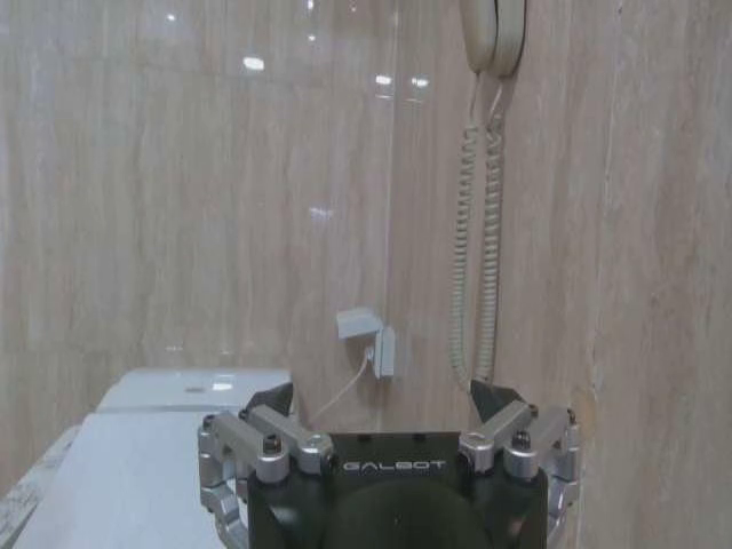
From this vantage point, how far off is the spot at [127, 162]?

0.962 m.

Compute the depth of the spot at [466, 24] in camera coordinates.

0.470 m.

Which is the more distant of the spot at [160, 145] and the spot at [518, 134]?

The spot at [160, 145].

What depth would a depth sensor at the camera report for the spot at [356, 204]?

1.053 m.

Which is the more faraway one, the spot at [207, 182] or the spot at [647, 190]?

The spot at [207, 182].

